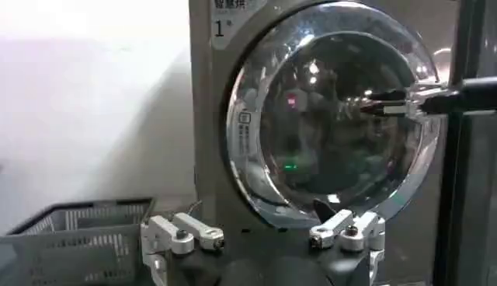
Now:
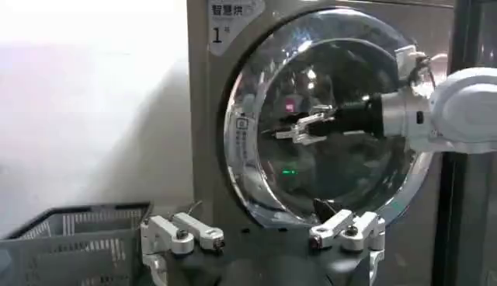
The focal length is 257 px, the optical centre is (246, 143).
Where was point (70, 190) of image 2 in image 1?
[72, 186]
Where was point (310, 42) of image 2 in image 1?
[312, 35]
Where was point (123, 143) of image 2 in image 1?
[124, 139]
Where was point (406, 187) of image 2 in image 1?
[409, 181]
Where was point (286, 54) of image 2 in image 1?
[288, 48]
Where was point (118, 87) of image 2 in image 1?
[119, 83]
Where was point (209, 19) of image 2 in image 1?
[211, 12]
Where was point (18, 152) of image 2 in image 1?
[19, 149]
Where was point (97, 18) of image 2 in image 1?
[97, 13]
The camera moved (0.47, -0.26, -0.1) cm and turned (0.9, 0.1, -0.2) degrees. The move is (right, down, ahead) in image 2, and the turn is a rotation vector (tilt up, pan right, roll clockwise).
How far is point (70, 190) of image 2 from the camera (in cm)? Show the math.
Match in image 1: (72, 186)
Lens distortion: small
Without the rotation = (72, 186) rotated by (-0.9, -0.1, 0.2) degrees = (71, 190)
Shift in x = 71 - 70 = 1 px, too small to triangulate
Depth ≈ 124.3 cm
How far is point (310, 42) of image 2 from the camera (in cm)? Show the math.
Match in image 1: (312, 35)
Lens distortion: small
Without the rotation = (312, 35) rotated by (-0.9, -0.1, 0.2) degrees = (311, 40)
Shift in y = 40 - 42 = -2 px, too small to triangulate
Depth ≈ 53.0 cm
